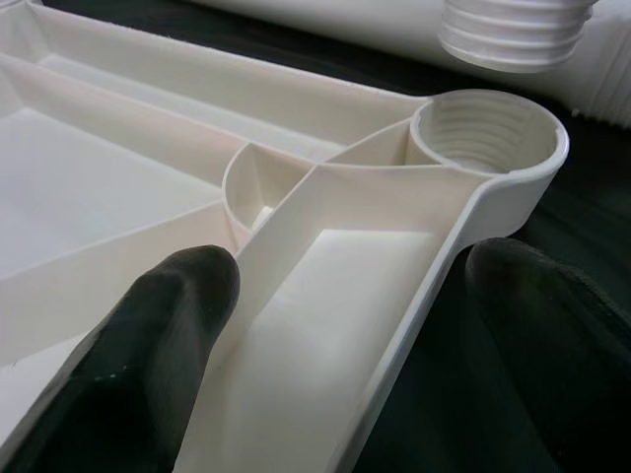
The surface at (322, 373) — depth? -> It's roughly 5.3 in from the lens.
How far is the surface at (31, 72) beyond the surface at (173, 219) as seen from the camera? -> 3.8 in, approximately.
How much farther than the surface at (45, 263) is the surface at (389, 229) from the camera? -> I'd say 1.3 in.
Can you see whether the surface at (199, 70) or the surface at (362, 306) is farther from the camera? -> I'd go with the surface at (199, 70).
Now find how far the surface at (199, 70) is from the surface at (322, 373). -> approx 7.9 in
